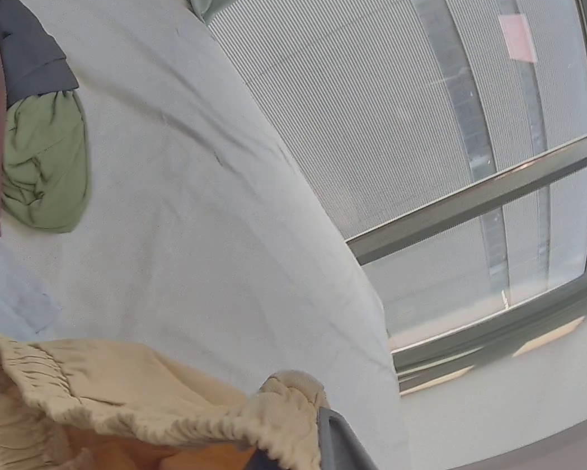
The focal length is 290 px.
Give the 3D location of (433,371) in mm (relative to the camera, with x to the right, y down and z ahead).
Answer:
(1006, 962, 1802)

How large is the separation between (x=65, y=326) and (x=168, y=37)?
2.172 ft

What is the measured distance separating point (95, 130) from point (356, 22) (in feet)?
3.632

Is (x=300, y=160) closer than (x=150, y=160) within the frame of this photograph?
No

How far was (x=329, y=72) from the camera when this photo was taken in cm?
112.0

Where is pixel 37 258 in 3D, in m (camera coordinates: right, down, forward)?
(-0.216, 0.015, 0.197)

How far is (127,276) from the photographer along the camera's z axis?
0.905 ft

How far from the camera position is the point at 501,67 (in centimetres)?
104.2

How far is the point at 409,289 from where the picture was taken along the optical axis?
1681 millimetres

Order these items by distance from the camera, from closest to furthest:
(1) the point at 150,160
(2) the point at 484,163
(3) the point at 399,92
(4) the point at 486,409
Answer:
(1) the point at 150,160 → (3) the point at 399,92 → (2) the point at 484,163 → (4) the point at 486,409

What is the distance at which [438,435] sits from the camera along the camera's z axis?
5.015 feet

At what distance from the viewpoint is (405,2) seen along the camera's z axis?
940 mm

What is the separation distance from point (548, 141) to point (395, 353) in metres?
1.654

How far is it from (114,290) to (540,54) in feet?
5.775

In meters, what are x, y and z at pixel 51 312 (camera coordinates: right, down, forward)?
(-0.195, 0.058, 0.187)

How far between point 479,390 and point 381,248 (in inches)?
50.16

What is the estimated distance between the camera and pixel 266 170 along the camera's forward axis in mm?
821

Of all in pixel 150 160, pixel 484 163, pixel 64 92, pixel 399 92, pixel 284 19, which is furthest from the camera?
pixel 484 163

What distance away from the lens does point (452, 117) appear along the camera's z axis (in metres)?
1.207

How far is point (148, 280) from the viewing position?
11.72 inches

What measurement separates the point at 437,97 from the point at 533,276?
1.430 metres

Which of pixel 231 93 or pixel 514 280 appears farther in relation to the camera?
pixel 514 280

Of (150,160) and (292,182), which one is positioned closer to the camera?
(150,160)
